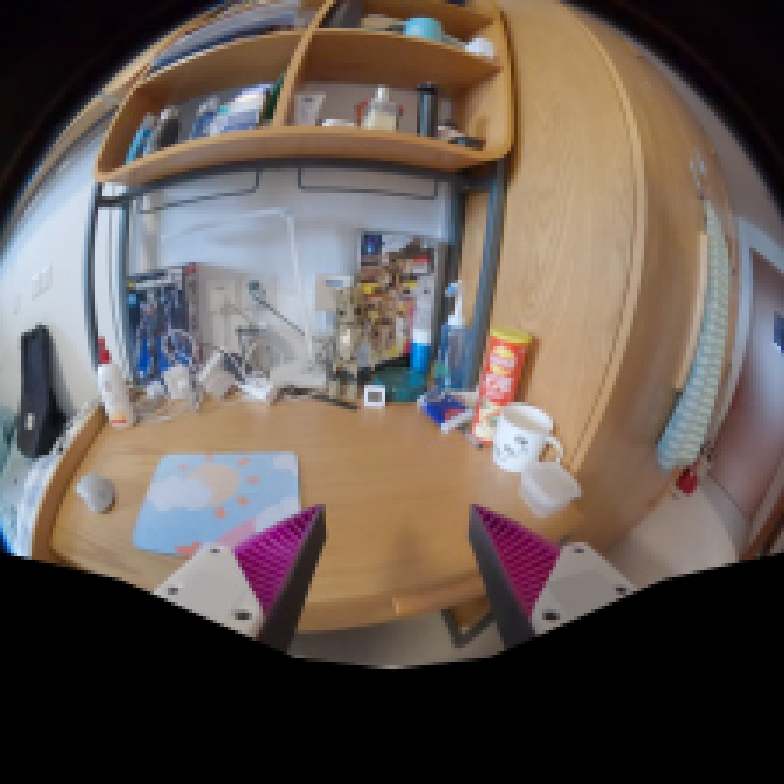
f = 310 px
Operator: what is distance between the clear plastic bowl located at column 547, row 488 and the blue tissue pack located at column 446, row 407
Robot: From the clear plastic bowl located at column 547, row 488 to the blue tissue pack located at column 446, row 407 it is 28.4 cm.
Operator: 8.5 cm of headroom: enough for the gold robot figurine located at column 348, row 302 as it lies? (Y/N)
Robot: N.
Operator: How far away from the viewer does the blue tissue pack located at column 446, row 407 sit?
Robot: The camera is separated from the blue tissue pack located at column 446, row 407 by 63.0 cm.
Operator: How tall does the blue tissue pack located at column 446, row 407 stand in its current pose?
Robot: The blue tissue pack located at column 446, row 407 stands 3.1 cm high.
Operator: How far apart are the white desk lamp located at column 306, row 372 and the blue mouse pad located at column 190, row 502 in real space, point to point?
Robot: The distance separating the white desk lamp located at column 306, row 372 and the blue mouse pad located at column 190, row 502 is roughly 43.6 cm.
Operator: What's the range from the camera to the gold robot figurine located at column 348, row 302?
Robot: The camera depth at the gold robot figurine located at column 348, row 302 is 63.9 cm.
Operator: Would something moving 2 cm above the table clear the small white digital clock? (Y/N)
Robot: N.
